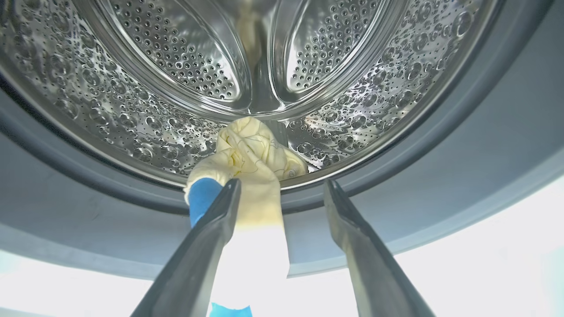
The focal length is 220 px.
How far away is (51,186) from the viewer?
130mm

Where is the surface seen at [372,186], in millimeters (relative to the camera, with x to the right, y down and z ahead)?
(72, 26, 172)

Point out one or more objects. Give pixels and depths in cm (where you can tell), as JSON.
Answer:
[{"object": "grey gasket", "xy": [440, 132], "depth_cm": 14.2}, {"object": "draped garment", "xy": [251, 149]}, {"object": "steel drum", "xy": [185, 57]}]

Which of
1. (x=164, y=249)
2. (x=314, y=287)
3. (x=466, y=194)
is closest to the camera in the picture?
(x=466, y=194)

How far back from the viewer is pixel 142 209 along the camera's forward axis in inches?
6.66

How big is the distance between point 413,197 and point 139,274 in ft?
0.67

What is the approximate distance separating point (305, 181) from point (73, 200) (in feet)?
0.60

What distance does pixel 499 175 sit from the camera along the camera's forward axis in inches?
4.23

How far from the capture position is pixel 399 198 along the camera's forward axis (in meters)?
0.15

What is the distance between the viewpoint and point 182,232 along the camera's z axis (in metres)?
0.17

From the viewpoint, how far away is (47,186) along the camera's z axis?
0.421 feet

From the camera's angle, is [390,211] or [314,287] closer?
[390,211]

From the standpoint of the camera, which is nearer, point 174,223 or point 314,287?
point 174,223

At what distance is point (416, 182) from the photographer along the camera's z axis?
0.15 metres

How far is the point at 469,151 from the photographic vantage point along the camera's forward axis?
0.403 feet

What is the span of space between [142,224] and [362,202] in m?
0.17

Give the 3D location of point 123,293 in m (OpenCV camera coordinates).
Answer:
(-0.144, 0.126, 0.190)

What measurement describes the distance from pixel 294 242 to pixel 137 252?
0.12 m
